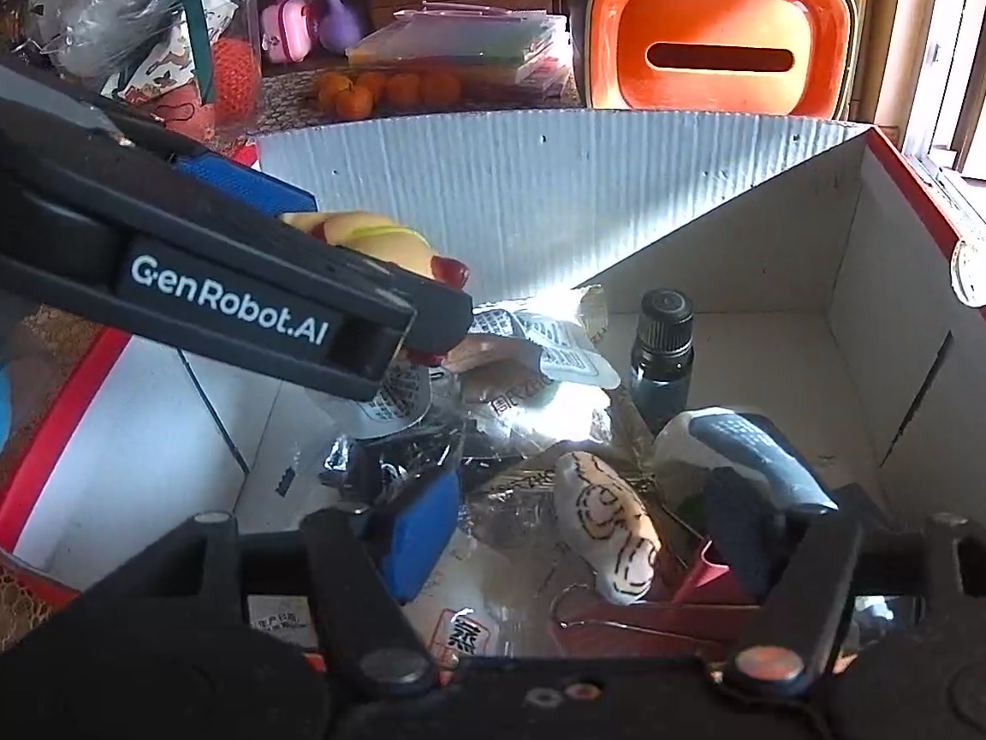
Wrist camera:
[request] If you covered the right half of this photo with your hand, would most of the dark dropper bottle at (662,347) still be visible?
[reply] No
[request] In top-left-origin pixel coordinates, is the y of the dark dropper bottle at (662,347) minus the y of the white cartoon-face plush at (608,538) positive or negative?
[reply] Negative
